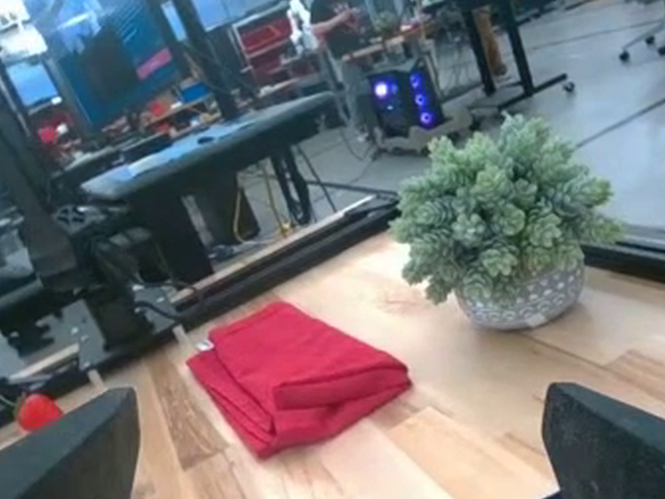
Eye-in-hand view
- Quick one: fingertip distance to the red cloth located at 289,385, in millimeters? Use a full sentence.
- From the end effector fingertips to the red cloth located at 289,385 it is 359 millimeters.
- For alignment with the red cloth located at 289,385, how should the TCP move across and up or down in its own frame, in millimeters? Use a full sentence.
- The alignment correction needed for the red cloth located at 289,385 in gripper coordinates is 5 millimeters left and 167 millimeters down.
